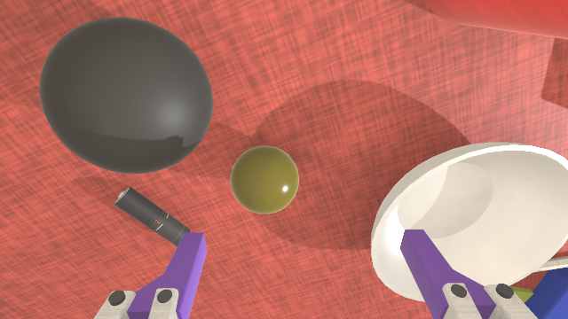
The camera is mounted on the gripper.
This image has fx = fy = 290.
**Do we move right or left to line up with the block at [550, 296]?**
Right.

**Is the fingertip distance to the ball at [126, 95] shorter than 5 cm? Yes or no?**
No.

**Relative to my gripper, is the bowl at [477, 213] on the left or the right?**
Right.

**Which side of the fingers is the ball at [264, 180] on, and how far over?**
Left 1.8 cm.

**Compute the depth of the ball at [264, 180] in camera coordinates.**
15.1 cm.

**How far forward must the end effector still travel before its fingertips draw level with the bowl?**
7.3 cm.

